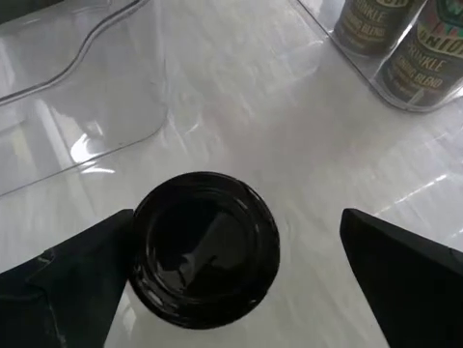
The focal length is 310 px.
My fingers reach the olive-labelled jar seen at (461,28) once I move 122 mm to the right, 70 mm up and 89 mm forward.
Reaching the black lid seen at (204,226) means the fingers travel 15 mm to the left, 5 mm up and 8 mm back.
